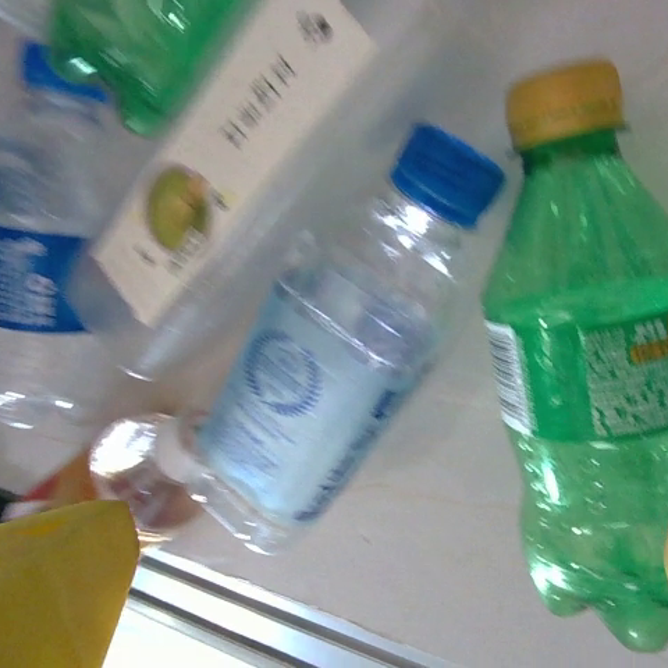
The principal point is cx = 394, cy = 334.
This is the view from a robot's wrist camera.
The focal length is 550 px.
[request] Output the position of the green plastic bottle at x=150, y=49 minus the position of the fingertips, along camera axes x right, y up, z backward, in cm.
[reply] [-7.8, 12.4, -7.7]
